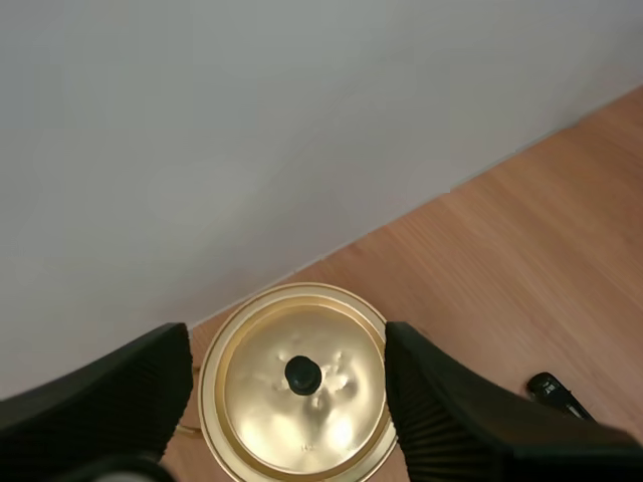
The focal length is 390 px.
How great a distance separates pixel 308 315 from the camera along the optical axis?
342mm

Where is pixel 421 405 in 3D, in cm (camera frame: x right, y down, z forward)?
(2.1, 3.7, 8.6)

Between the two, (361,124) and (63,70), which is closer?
(63,70)

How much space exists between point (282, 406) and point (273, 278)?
0.151 m

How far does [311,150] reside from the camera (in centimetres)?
30.5

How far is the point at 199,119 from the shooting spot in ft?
0.761

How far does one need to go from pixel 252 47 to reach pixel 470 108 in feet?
0.812

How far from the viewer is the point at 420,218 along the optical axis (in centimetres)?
47.7

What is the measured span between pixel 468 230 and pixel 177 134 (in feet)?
1.153

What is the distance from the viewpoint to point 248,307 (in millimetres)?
342

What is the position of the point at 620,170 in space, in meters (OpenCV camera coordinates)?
(0.377, -0.090, 0.499)

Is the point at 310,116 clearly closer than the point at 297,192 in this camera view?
Yes

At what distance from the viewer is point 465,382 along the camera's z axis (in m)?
0.080

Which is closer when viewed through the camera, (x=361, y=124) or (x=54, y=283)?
(x=54, y=283)

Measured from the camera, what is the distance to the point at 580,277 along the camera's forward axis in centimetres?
42.6

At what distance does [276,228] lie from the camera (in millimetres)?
359

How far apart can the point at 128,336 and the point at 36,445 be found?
1.085ft
